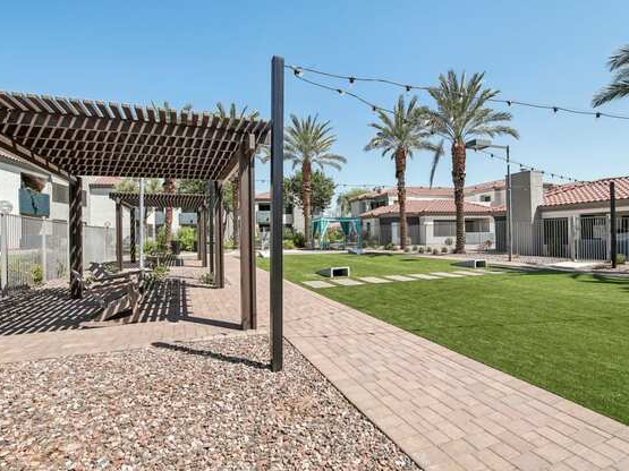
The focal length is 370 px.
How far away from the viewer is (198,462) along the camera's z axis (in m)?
2.72

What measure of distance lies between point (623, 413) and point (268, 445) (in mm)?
3048

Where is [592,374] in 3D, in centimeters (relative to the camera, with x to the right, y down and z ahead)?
(311, 155, 405)

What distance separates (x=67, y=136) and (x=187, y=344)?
171 inches

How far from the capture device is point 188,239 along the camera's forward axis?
33.0 m

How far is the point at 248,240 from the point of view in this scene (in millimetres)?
6058

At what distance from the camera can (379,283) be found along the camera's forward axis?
38.7 ft

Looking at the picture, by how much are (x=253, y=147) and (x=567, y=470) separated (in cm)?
543

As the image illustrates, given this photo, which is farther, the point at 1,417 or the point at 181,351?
the point at 181,351

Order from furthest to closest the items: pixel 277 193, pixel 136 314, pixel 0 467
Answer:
pixel 136 314 > pixel 277 193 > pixel 0 467

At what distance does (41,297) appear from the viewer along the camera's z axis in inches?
390

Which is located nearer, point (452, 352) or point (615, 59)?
point (452, 352)

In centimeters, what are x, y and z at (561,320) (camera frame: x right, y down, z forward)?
(443, 153, 650)

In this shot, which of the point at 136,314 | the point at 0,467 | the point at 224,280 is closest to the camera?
the point at 0,467

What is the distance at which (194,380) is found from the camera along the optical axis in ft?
13.8

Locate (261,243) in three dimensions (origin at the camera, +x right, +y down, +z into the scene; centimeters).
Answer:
(-476, 76, 3369)

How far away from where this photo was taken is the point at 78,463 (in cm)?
273

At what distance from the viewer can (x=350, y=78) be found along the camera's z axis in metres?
8.11

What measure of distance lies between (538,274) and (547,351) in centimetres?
969

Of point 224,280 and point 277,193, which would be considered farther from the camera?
point 224,280

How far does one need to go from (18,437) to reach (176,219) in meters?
49.0

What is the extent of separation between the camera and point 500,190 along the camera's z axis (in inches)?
1766

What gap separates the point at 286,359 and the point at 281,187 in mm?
2300
